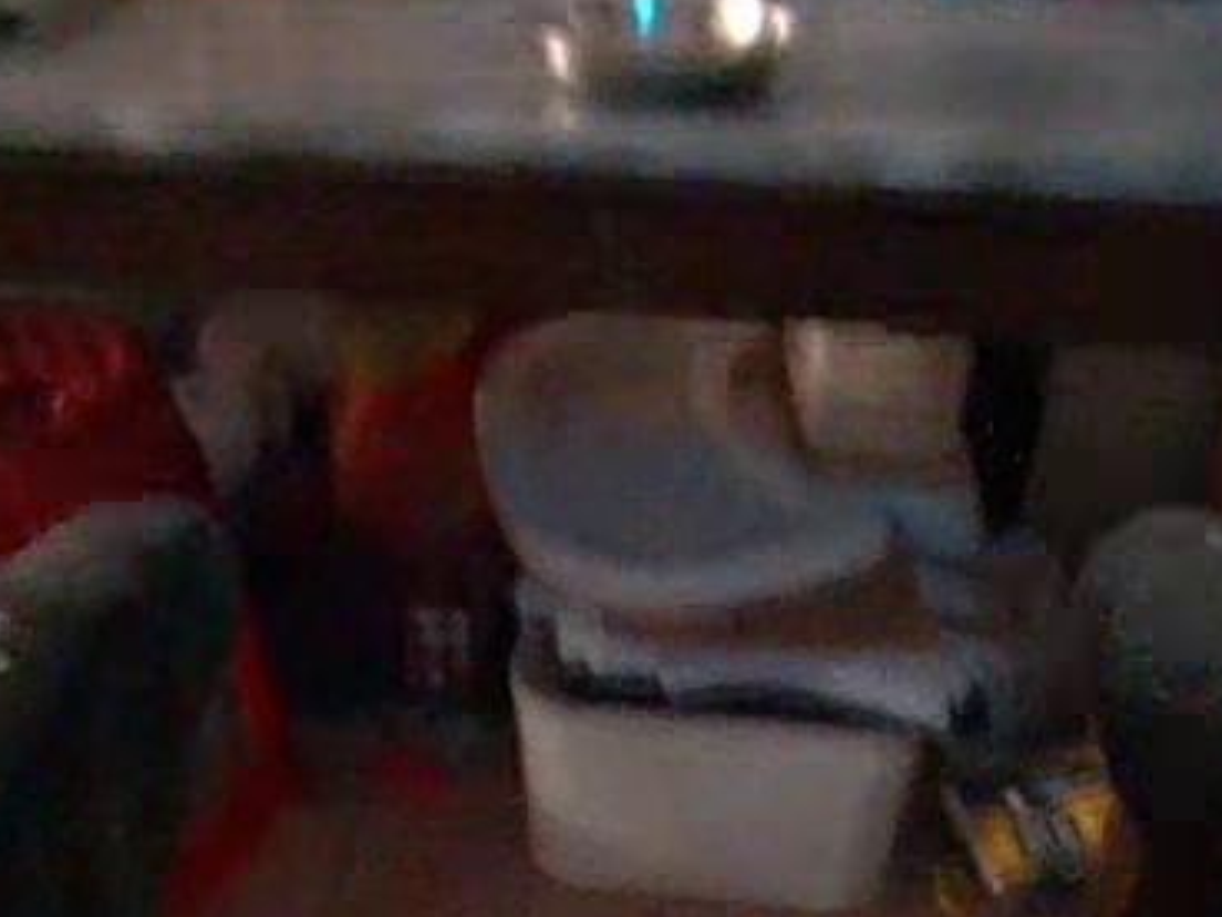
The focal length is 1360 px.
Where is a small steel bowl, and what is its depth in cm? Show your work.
Position in the image: (639, 44)
Edges: (539, 41), (791, 41)
Size in the image = 791 − 539 = 252 px
Real size ≈ 11.7 cm
Distance from the camera = focal length × real size ÷ size in the image = 1360 × 11.7 ÷ 252 = 63.1 cm
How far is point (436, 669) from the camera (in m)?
1.231
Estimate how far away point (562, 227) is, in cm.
60.0
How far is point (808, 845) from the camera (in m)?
1.015
